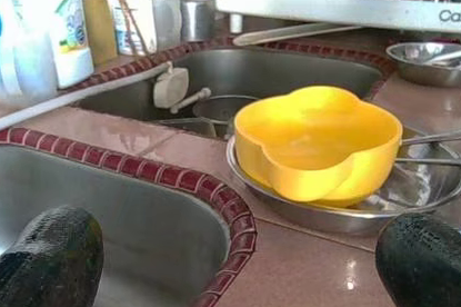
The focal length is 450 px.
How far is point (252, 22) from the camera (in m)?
0.821
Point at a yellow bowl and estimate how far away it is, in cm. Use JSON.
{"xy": [314, 144], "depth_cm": 33.4}
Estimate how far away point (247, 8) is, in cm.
76.3
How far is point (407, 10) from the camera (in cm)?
64.5
